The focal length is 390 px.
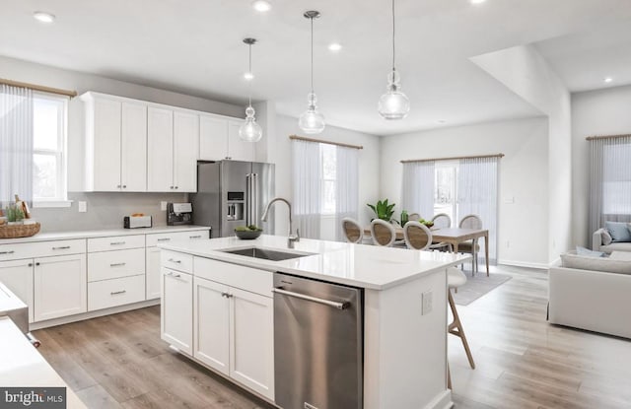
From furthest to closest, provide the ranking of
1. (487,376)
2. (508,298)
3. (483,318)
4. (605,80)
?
1. (605,80)
2. (508,298)
3. (483,318)
4. (487,376)

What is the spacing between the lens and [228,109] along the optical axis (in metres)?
5.65

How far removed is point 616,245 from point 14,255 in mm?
8058

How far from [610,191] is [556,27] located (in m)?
5.48

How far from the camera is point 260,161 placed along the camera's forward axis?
5.64 metres

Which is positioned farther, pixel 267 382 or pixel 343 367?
pixel 267 382

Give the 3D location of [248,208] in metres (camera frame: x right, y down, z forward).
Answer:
(-0.85, 0.05, 4.98)

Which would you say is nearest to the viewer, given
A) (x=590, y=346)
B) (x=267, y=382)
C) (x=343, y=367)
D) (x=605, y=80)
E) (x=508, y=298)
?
(x=343, y=367)

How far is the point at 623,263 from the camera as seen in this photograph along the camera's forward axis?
3.46m

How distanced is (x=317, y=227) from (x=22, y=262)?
14.9ft

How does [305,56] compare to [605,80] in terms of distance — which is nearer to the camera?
[305,56]

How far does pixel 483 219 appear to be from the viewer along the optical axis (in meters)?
7.37

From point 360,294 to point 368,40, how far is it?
248 cm

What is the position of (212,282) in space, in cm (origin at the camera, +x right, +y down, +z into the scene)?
(-69, 52, 259)

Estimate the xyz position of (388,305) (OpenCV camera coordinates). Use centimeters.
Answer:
(35, 47, 183)

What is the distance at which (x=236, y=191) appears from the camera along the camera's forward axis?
4.84 metres

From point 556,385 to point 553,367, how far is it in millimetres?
320

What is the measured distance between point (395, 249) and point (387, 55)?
6.79ft

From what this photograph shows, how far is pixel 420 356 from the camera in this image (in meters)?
2.09

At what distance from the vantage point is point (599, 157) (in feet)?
23.9

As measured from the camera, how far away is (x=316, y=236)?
711 cm

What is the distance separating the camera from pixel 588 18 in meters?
3.00

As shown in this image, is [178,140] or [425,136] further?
[425,136]
